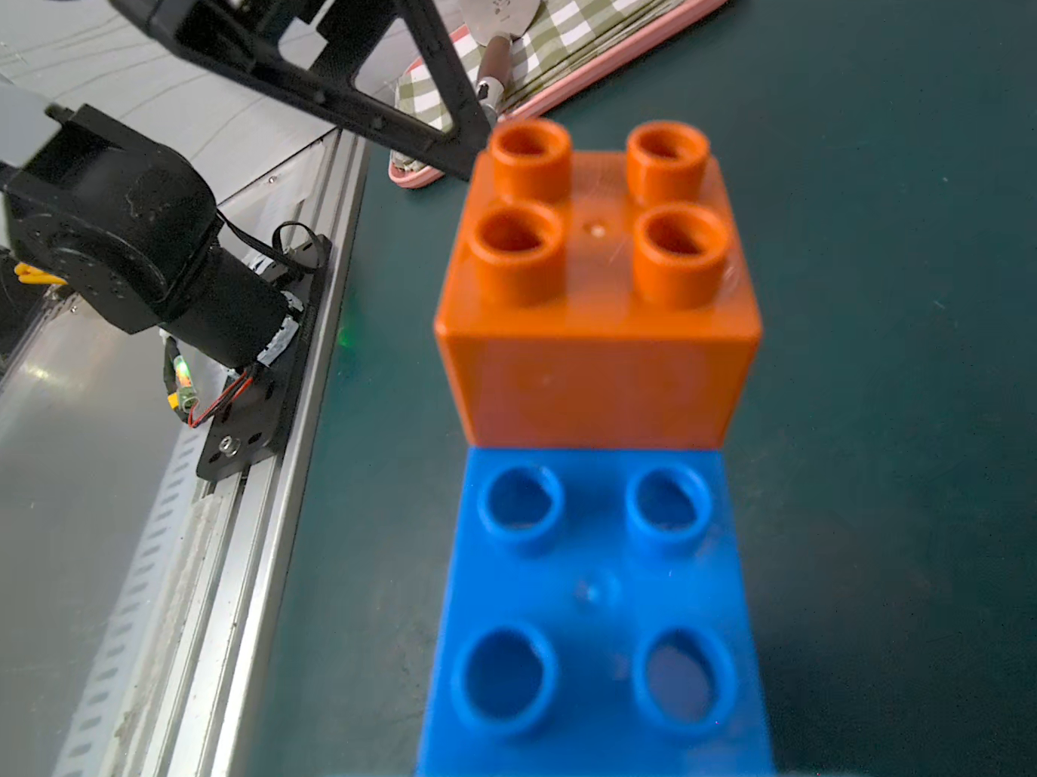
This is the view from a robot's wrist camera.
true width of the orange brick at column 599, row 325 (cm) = 4.0
